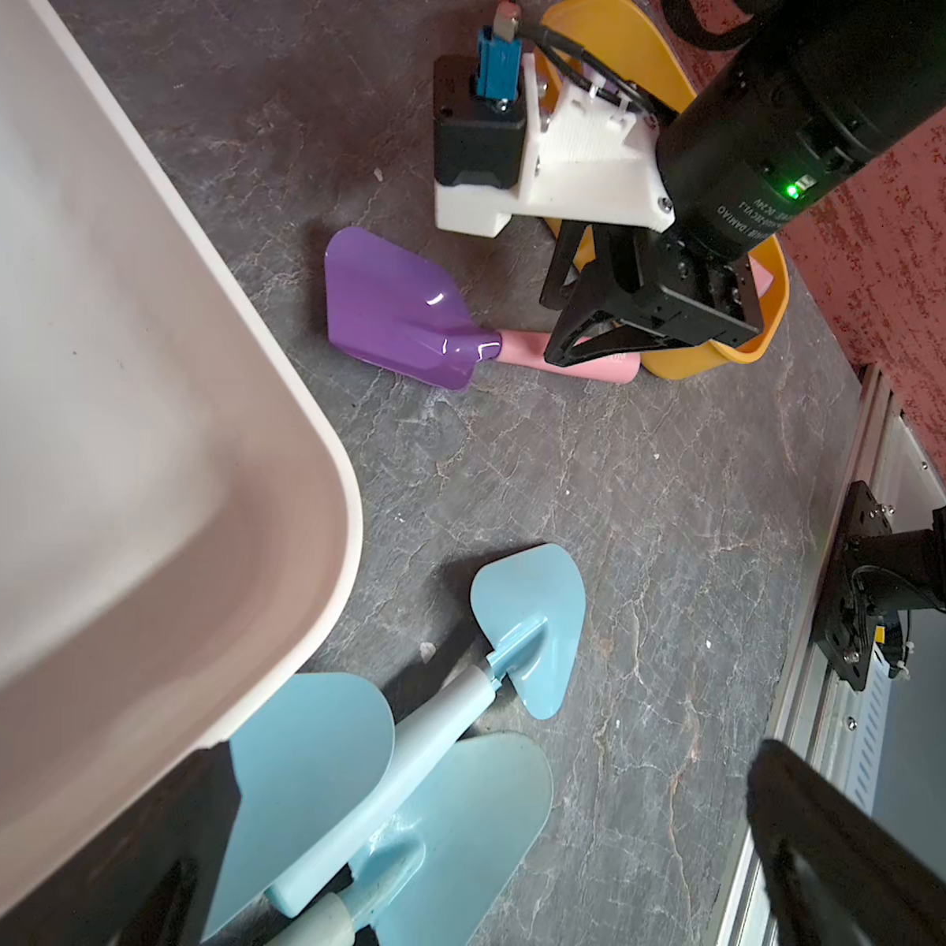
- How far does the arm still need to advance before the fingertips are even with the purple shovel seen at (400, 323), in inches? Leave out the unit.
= 8.4
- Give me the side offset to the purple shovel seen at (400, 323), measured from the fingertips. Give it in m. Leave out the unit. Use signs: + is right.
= -0.044
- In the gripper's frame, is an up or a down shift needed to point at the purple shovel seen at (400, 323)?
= up
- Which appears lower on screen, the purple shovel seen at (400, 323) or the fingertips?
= the fingertips
